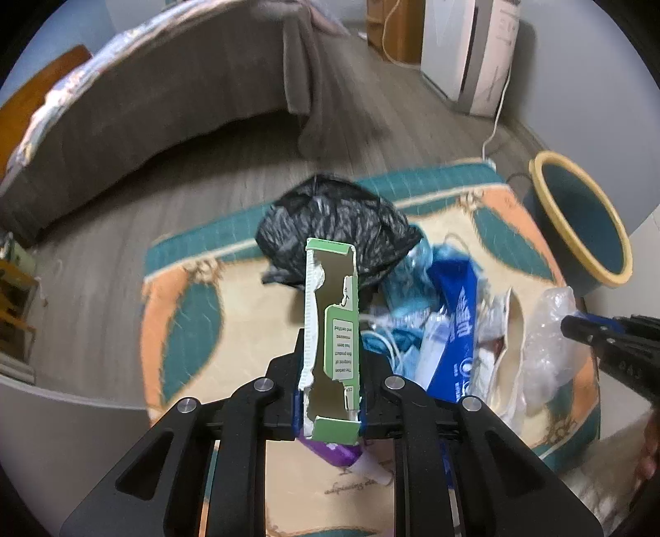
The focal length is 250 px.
Operator: Where along the depth axis is the spot at (382, 58), counting from the camera in inches? Digits only.
Robot: 42.9
Operator: What distance is the spot at (157, 251) from the camera at in inches? Digits only.
Robot: 10.8
Operator: Q: distance between the spot at (296, 372) and the spot at (159, 399) in inches? Digits only.
Robot: 9.1
